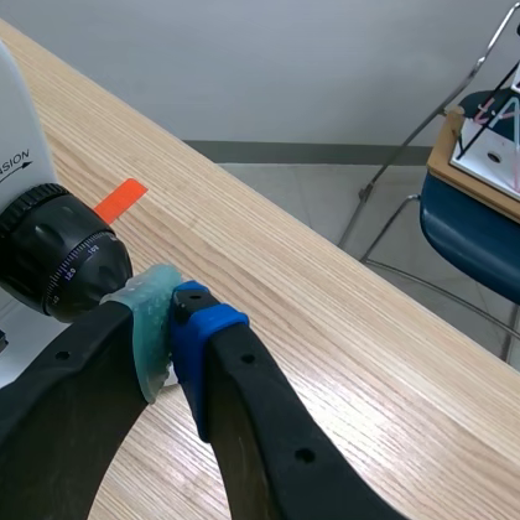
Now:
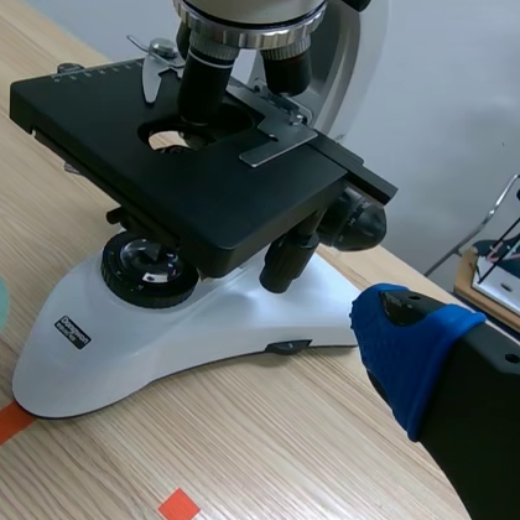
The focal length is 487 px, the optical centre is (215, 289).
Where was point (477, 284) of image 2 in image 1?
[456, 159]
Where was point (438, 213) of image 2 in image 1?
[426, 59]
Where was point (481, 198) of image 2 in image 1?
[478, 34]
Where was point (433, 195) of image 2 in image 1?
[419, 36]
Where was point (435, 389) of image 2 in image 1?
on the gripper
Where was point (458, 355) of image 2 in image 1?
on the gripper
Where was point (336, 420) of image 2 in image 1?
[138, 496]
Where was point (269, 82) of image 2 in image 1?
out of view
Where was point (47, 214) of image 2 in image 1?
out of view
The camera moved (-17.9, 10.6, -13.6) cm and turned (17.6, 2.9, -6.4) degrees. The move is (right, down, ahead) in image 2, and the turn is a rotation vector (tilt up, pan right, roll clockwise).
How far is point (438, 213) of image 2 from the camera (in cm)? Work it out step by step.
In image 1: (426, 59)
Lens distortion: small
With the camera's turn undone = (426, 59) rotated by (-17.6, -2.9, 6.4) degrees = (396, 246)
Disparity in x = 396 - 438 = -42 px
Pixels from centre = 396 - 215 = 181 px
Depth = (focal length * move right - pixels from centre * move ahead) / disparity = (487 * (-17.9) - 181 * (-13.6)) / (-42) = (-8717.3 - (-2461.6)) / (-42) = -6255.7 / (-42) = 148.9 cm
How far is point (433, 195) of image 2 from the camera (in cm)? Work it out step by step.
In image 1: (419, 36)
Lens distortion: small
With the camera's turn undone = (419, 36) rotated by (-17.6, -2.9, 6.4) degrees = (389, 227)
Disparity in x = 389 - 433 = -44 px
Pixels from centre = 389 - 215 = 174 px
Depth = (focal length * move right - pixels from centre * move ahead) / disparity = (487 * (-17.9) - 174 * (-13.6)) / (-44) = (-8717.3 - (-2366.4)) / (-44) = -6350.9 / (-44) = 144.3 cm
